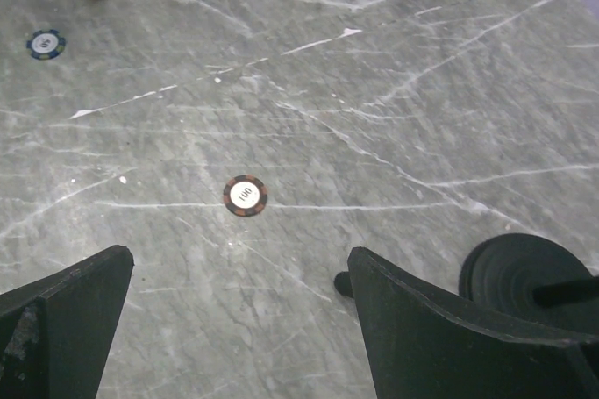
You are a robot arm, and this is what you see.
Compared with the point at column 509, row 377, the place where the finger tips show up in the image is higher.
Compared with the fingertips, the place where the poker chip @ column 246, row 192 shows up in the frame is higher.
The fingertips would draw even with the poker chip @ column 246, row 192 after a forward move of 6.1 inches.
